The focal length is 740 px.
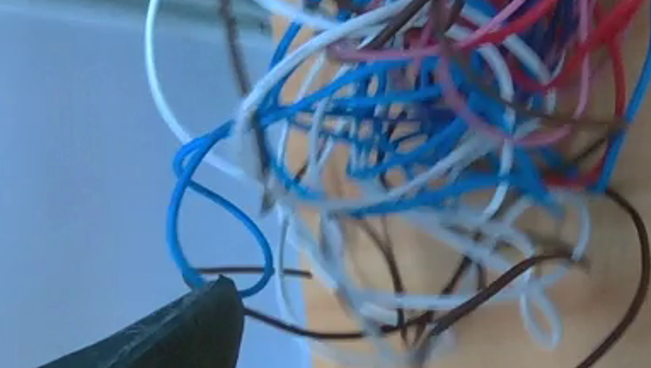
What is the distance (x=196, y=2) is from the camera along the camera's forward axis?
25.7 cm

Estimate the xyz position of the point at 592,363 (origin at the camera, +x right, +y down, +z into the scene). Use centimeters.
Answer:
(6.2, 4.2, 16.3)

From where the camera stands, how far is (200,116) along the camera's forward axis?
0.852 ft

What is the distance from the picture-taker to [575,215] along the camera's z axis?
16.5 centimetres

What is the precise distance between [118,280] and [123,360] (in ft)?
0.452

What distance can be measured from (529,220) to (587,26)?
52 millimetres

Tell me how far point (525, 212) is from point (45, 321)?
0.138 metres

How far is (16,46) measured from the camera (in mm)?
226

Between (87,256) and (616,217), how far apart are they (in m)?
0.154

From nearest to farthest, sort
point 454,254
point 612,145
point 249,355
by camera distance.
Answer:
point 612,145
point 454,254
point 249,355

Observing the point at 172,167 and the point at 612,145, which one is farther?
the point at 172,167

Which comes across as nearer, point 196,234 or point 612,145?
point 612,145

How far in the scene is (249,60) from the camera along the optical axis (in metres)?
0.262

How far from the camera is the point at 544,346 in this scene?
0.565ft

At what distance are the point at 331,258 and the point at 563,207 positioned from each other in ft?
0.241

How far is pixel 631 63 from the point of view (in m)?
0.153

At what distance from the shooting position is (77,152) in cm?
23.4

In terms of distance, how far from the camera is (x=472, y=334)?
18.8 cm

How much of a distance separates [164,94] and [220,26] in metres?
0.031

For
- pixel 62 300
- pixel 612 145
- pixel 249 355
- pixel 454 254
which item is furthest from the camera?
pixel 249 355

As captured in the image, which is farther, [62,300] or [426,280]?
[62,300]

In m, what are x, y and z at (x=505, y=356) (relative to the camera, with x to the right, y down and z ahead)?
(0.045, 0.044, 0.181)

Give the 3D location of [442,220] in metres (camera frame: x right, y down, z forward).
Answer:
(0.030, 0.009, 0.185)
